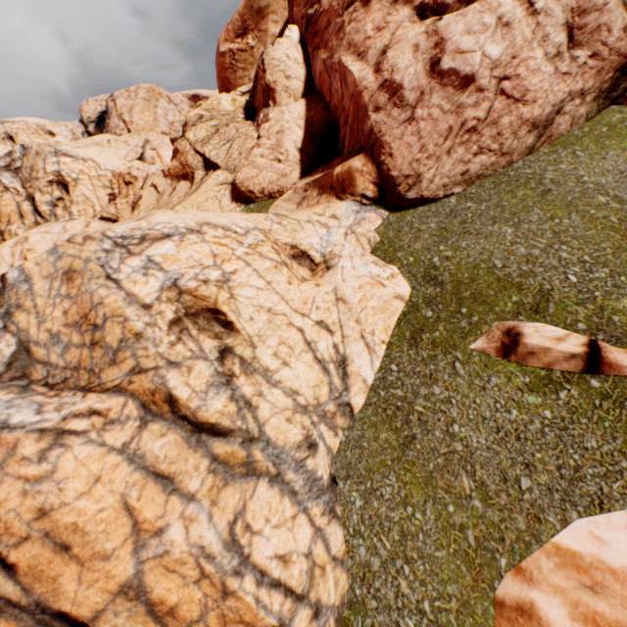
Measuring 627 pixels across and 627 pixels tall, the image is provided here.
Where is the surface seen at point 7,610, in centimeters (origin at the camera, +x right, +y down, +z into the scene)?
(-234, 227, 239)

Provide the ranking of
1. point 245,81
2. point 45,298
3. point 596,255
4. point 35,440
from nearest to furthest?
point 35,440
point 45,298
point 596,255
point 245,81

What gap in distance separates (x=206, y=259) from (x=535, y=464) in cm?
372

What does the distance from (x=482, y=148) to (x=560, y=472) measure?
172 inches

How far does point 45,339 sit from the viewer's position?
9.52ft

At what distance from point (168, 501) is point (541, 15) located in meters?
7.46

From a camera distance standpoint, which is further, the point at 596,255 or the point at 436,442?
the point at 596,255

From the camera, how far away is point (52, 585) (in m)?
2.38

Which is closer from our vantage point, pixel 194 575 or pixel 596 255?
pixel 194 575

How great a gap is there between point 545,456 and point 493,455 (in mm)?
413

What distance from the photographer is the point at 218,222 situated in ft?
12.6

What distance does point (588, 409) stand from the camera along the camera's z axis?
2.78m

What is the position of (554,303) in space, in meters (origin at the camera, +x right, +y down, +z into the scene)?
(2.52, -0.11, 3.28)

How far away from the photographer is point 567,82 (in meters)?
4.48

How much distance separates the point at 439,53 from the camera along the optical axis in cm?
467

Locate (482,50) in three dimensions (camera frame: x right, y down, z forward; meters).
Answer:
(2.44, -3.80, 4.53)

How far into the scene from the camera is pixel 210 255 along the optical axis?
3.44 meters

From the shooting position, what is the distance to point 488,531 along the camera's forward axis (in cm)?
267

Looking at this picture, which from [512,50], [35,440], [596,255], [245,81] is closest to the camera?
[35,440]

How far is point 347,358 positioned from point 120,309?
244 centimetres

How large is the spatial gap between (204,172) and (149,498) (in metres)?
7.83

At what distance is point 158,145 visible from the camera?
179ft
